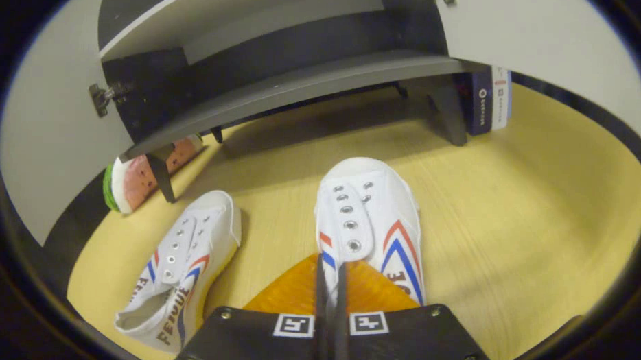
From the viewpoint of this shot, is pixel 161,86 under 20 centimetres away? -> No.
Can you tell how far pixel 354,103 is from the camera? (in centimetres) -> 47.6 centimetres.
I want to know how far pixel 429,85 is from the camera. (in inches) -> 8.1 inches.
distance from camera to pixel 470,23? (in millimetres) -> 111 millimetres.
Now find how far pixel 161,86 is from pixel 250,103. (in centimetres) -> 28.7 centimetres.
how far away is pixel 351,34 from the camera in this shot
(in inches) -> 13.9 inches.
